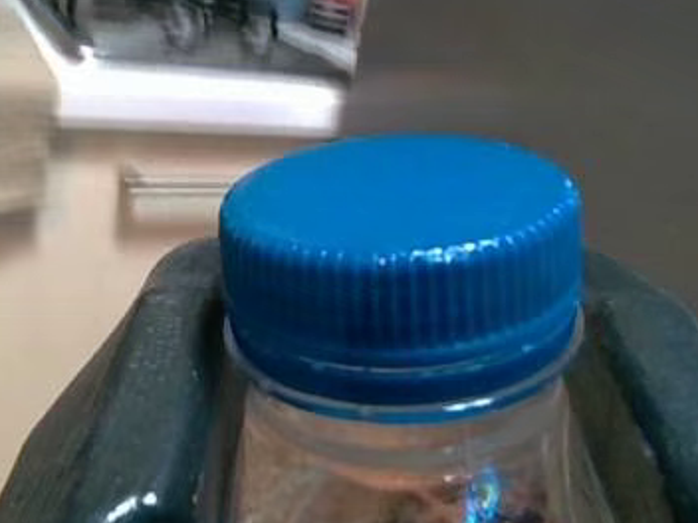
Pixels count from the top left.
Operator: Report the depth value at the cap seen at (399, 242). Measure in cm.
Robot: approximately 6.2 centimetres
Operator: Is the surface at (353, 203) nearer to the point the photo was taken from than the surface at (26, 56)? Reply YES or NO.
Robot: YES
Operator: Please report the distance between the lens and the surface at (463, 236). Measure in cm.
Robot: approximately 6.2 centimetres
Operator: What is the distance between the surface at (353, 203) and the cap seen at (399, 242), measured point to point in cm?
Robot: approximately 0.9 centimetres
